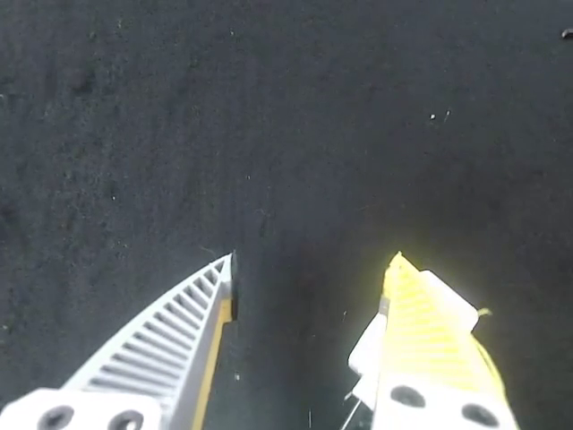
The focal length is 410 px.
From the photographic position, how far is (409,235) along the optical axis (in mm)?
188

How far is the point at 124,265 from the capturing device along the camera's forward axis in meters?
0.173

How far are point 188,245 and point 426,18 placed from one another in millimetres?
184

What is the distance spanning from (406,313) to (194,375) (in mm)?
51

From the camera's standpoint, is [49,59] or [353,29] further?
[353,29]

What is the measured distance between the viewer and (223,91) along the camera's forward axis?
20.6 centimetres

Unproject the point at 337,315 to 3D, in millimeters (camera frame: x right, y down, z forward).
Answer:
(26, 45, 173)

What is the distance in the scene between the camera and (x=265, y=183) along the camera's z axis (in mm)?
191

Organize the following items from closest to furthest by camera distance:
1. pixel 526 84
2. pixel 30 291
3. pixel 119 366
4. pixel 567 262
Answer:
pixel 119 366 < pixel 30 291 < pixel 567 262 < pixel 526 84

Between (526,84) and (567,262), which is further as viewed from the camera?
(526,84)

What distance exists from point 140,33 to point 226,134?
7.5 cm

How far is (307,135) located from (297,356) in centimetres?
10.3

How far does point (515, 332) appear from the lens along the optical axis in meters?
0.177

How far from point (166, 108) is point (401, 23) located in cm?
14.0

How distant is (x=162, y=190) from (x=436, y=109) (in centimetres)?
14.4

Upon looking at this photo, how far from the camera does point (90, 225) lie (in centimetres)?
17.7

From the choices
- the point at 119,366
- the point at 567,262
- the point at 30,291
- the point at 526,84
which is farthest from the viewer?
the point at 526,84

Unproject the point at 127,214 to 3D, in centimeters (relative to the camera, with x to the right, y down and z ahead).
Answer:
(-6.5, 0.3, 18.0)

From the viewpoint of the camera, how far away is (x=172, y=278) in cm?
17.3

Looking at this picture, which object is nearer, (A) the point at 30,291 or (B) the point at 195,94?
(A) the point at 30,291

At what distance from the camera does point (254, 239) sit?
181 mm

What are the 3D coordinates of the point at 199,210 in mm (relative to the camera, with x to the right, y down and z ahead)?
(-34, 1, 184)

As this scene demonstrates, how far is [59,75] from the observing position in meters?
0.202
